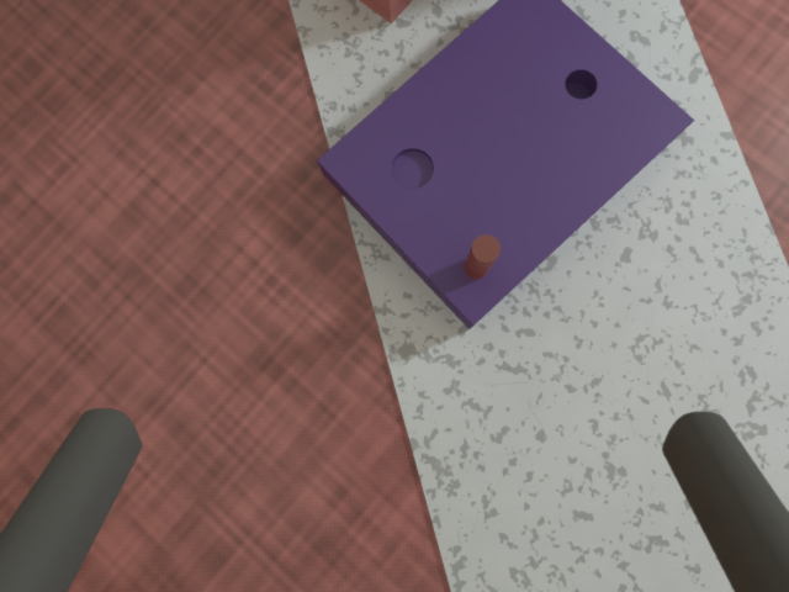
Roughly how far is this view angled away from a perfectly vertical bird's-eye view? About 9°
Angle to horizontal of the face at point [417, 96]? About 0°
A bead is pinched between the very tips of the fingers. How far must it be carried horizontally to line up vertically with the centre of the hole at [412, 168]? About 11 centimetres
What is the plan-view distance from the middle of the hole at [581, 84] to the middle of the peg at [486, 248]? About 11 centimetres
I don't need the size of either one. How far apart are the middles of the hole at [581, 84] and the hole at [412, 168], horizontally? About 10 centimetres
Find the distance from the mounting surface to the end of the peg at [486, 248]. About 4 centimetres
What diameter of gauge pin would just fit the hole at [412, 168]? About 2 centimetres
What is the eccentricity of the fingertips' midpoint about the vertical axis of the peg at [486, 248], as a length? About 7 centimetres
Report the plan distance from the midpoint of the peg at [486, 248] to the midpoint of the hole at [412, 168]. About 6 centimetres
